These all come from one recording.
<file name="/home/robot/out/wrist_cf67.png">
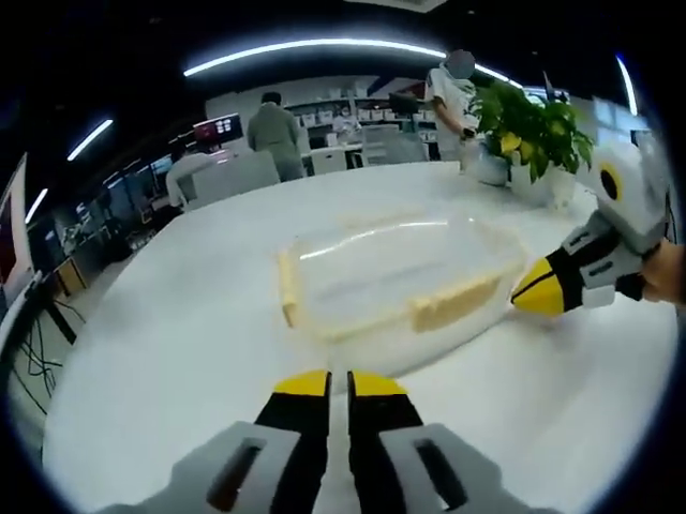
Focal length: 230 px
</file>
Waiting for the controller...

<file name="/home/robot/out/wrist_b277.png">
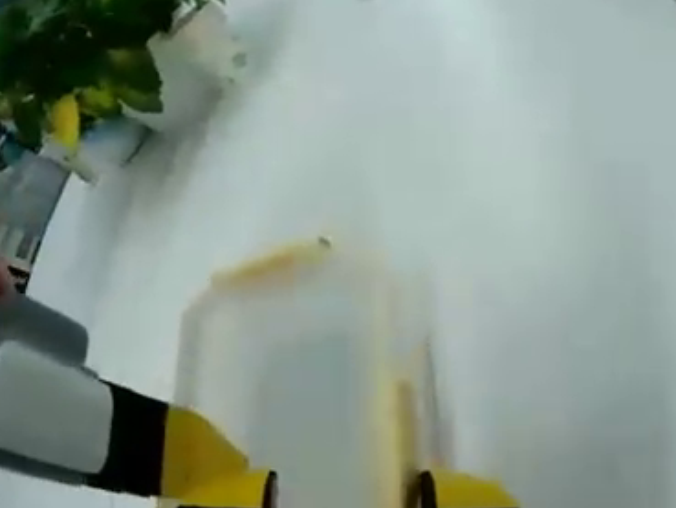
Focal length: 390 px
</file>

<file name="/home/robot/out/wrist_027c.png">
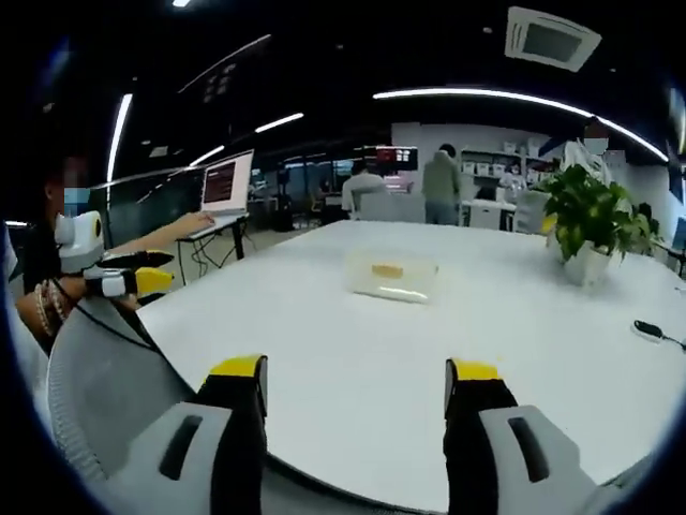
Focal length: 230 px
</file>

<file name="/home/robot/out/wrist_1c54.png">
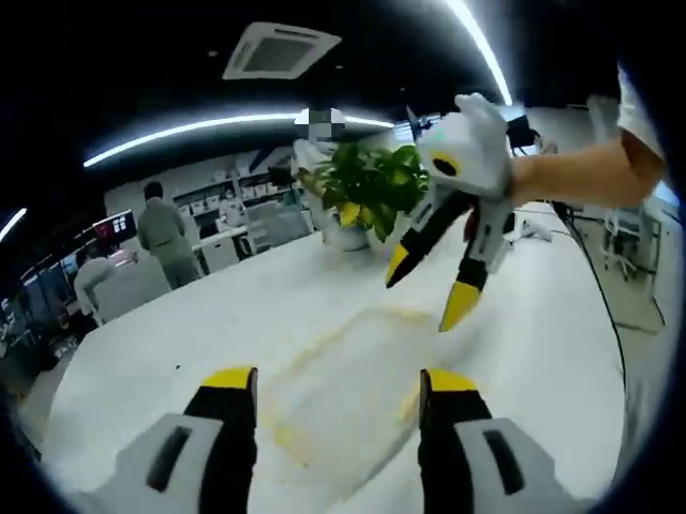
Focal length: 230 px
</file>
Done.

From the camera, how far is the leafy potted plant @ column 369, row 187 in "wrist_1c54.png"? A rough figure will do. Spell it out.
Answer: Fifty-two centimetres.
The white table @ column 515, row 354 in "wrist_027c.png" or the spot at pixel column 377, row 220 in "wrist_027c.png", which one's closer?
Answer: The white table @ column 515, row 354 in "wrist_027c.png".
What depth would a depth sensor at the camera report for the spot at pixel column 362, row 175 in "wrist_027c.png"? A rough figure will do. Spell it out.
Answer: Two hundred fifty-two centimetres.
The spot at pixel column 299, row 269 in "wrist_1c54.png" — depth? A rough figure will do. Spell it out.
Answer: Seventy-four centimetres.
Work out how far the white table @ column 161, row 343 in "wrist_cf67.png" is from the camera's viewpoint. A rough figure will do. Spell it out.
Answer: Nineteen centimetres.
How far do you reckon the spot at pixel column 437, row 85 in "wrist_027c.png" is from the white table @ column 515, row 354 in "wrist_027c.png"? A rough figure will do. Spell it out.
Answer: Four hundred fifty-six centimetres.
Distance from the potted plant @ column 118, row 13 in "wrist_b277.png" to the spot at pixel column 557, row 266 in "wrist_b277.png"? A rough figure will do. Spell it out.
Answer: Forty-five centimetres.
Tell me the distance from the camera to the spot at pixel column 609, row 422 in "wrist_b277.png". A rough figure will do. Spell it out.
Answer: Thirteen centimetres.
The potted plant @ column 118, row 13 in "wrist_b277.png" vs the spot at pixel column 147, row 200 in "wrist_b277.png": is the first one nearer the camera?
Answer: Yep.
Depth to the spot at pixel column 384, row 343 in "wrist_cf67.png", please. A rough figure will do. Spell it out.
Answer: Twelve centimetres.
